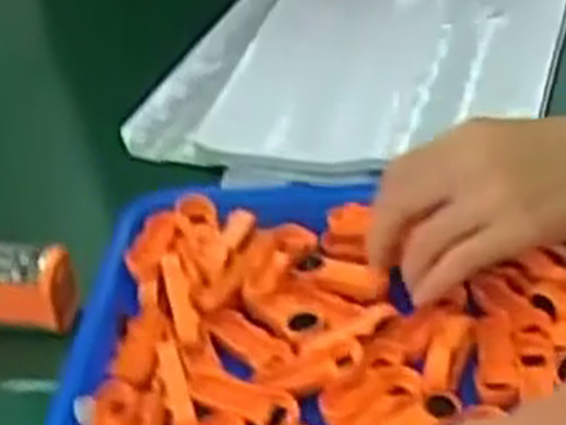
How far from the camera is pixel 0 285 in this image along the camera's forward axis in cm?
54.5

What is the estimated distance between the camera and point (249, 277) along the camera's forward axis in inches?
20.99

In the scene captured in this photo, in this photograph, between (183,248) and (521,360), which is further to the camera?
(183,248)

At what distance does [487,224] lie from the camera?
1.618 ft

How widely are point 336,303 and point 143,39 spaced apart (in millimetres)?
558

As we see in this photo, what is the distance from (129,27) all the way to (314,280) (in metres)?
0.529

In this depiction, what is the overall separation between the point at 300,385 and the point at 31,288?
14.3cm

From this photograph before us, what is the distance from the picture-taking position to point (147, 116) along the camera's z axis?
2.290 feet

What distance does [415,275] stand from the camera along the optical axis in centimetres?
51.5

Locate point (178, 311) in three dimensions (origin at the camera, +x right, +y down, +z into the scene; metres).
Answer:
(-0.048, 0.046, 0.524)

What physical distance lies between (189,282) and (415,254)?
107 mm

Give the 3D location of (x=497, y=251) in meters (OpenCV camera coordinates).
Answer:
(0.097, 0.017, 0.500)

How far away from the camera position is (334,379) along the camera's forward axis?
489mm

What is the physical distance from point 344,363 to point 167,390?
0.257 ft

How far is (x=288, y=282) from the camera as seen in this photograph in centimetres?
54.8

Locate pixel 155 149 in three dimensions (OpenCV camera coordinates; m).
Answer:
(-0.075, -0.037, 0.677)

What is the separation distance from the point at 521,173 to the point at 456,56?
0.389m

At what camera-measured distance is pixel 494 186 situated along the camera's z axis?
1.590ft

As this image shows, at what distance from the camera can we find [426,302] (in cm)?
52.6

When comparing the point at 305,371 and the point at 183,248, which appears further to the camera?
the point at 183,248

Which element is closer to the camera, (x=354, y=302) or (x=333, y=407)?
(x=333, y=407)
